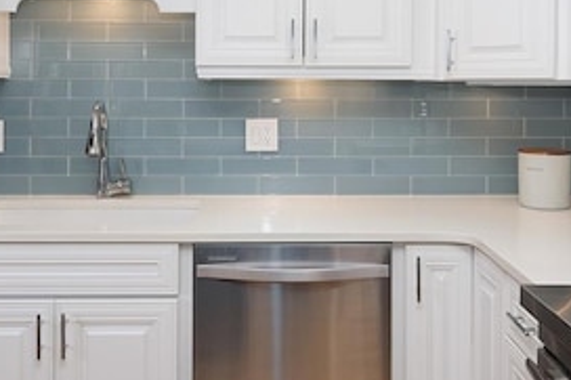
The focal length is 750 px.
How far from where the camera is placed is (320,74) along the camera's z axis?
8.38 ft

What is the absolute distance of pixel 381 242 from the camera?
2.24 m

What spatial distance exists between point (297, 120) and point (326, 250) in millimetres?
743

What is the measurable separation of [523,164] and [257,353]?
1.11 metres

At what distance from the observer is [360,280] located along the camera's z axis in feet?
7.38

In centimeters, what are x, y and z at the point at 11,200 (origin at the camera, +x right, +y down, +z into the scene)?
(-102, 3, 285)

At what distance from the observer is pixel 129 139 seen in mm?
2860

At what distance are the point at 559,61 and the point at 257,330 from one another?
119cm

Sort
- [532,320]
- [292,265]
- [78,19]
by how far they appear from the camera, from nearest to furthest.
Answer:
[532,320] → [292,265] → [78,19]

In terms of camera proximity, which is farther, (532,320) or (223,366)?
(223,366)

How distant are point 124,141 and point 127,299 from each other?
777 millimetres

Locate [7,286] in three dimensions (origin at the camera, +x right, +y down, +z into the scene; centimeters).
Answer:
(-82, 28, 228)

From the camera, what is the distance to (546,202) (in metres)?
2.53

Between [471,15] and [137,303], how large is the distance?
4.47 ft

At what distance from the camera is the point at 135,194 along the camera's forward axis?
287cm

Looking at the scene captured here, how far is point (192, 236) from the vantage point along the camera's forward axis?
224 centimetres

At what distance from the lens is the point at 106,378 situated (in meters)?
2.31

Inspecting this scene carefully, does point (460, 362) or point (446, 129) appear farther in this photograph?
point (446, 129)

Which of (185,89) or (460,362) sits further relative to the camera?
(185,89)

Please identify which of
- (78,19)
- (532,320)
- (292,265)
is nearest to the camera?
(532,320)

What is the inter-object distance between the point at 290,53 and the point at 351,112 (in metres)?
0.42

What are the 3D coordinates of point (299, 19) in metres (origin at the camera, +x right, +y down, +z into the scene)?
(0.05, -0.58, 2.50)

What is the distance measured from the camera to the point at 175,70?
9.26 feet
